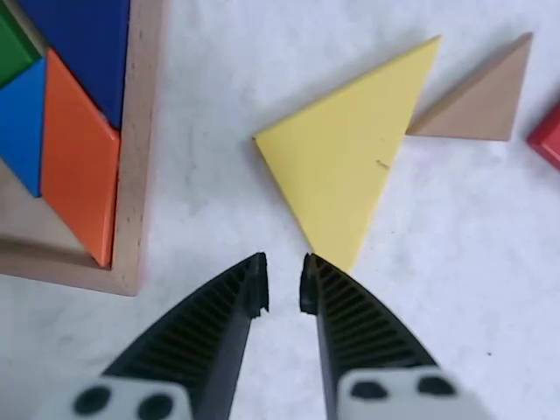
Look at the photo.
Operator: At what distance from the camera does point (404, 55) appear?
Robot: 12.6 cm.
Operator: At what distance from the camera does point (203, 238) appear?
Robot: 15.0 cm.
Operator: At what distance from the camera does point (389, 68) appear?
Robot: 12.6 cm.
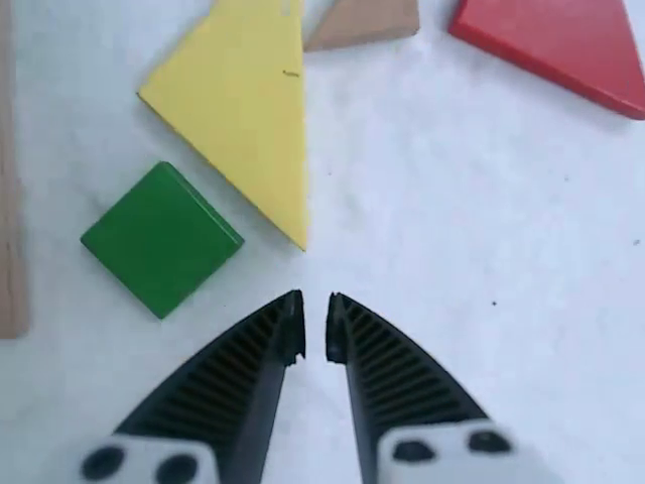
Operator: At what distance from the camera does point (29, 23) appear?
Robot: 13.5 cm.
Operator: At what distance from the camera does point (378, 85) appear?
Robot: 13.7 cm.
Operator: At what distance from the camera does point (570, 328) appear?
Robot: 14.7 cm.
